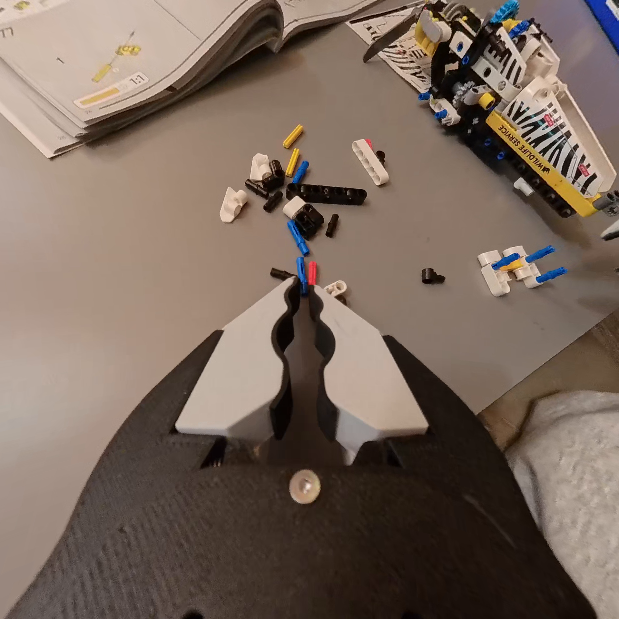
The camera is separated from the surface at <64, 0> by 16.9 cm.
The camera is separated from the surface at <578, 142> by 16.9 cm.
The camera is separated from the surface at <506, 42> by 17.5 cm.
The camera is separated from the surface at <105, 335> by 12.8 cm.
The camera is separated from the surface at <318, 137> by 19.5 cm.
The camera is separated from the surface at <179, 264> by 14.6 cm.
